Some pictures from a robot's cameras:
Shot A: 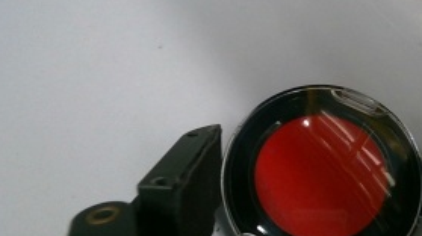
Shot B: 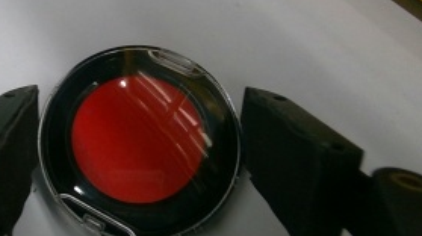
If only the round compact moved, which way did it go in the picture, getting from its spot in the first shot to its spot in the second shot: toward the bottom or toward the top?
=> Toward the top.
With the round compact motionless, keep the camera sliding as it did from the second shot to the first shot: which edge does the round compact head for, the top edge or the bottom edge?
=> The bottom edge.
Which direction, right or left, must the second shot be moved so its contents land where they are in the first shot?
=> Right.
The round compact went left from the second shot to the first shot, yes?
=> No.
